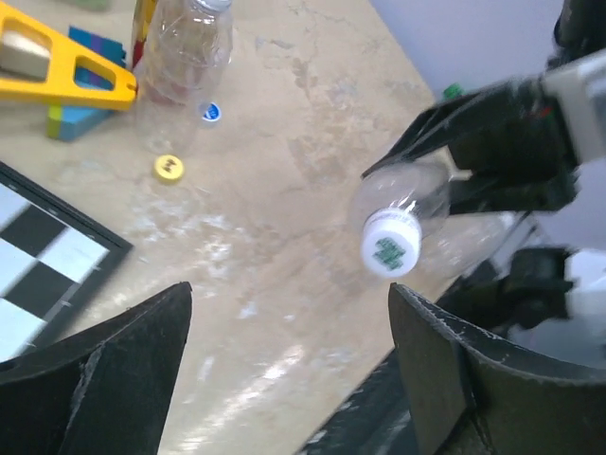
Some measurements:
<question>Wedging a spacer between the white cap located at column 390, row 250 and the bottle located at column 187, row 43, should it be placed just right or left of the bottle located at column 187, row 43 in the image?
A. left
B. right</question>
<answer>B</answer>
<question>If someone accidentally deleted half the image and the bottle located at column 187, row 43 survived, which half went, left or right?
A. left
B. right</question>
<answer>B</answer>
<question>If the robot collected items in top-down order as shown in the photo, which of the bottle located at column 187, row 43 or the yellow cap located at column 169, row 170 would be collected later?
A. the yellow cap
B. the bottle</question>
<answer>A</answer>
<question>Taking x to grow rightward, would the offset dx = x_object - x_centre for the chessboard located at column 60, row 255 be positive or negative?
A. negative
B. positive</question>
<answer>A</answer>
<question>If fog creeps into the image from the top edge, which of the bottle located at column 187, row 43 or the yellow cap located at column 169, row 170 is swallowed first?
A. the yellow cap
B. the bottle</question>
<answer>B</answer>
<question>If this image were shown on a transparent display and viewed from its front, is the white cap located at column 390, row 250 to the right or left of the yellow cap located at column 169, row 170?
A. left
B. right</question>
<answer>B</answer>
